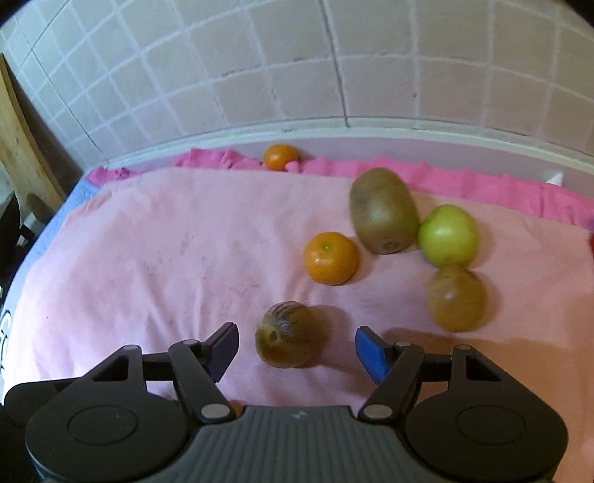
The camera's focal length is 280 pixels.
Prompt: Which is more close to camera, the orange near 330,257 or the brown fruit near 287,333?
Response: the brown fruit

Prompt: Does the orange near 330,257 measure less than 8 cm from side to side? Yes or no?
Response: yes

Prompt: What distance is the kiwi near 384,217 from the camera at?
Response: 18.8 cm

